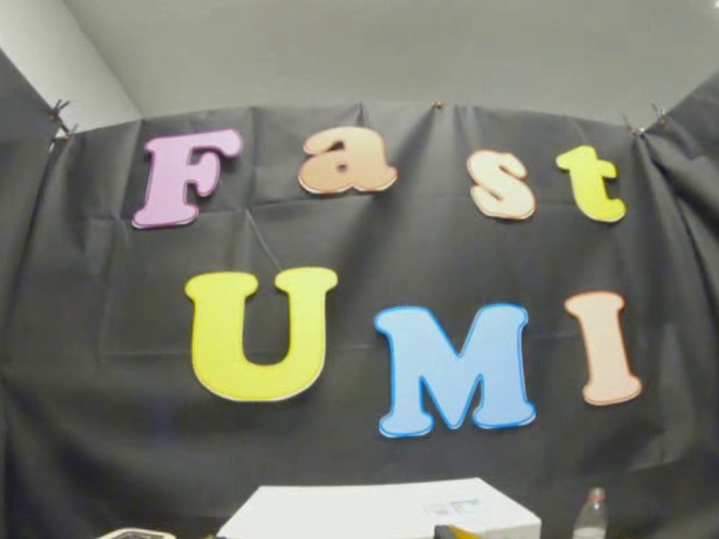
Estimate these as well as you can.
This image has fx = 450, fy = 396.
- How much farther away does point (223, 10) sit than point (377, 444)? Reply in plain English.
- The distance from the camera to point (223, 10) exceeds that to point (377, 444) by 126.8 cm.
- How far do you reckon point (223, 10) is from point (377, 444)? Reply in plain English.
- The distance separating point (223, 10) and point (377, 444) is roughly 268.2 cm.
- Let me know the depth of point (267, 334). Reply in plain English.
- Point (267, 334) is at a depth of 94.3 cm.
